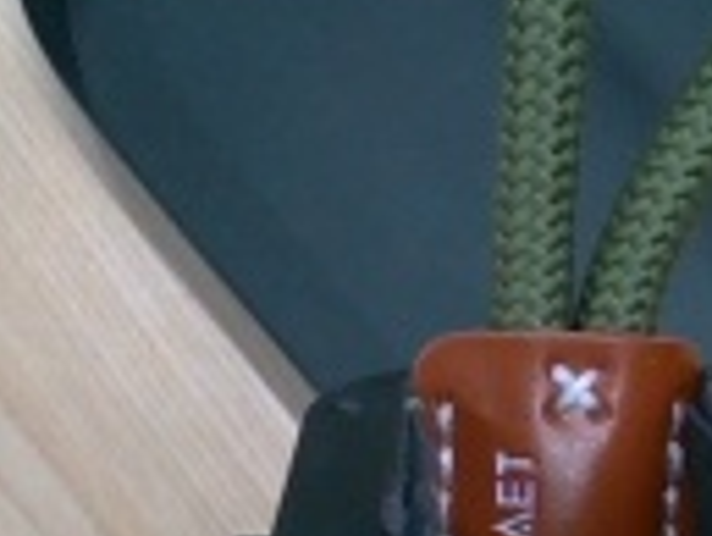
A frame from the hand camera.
**Question:** Determine whether pixel <306, 522> is located at a distance greater than 200 mm from the camera.
A) Yes B) No
**Answer:** B

**Question:** From the camera's point of view, which is nearer: pixel <654, 455> or pixel <367, 174>?
A) pixel <367, 174> B) pixel <654, 455>
**Answer:** B

**Question:** How far does the camera sit from pixel <273, 262>?
A) 38 mm B) 140 mm C) 269 mm D) 73 mm
**Answer:** C

**Question:** What's the distance from my viewpoint to pixel <394, 483>?
A) 20 mm B) 41 mm C) 84 mm
**Answer:** C

**Question:** Which one's further back, pixel <438, 455> or pixel <146, 317>?
A) pixel <438, 455> B) pixel <146, 317>
**Answer:** B

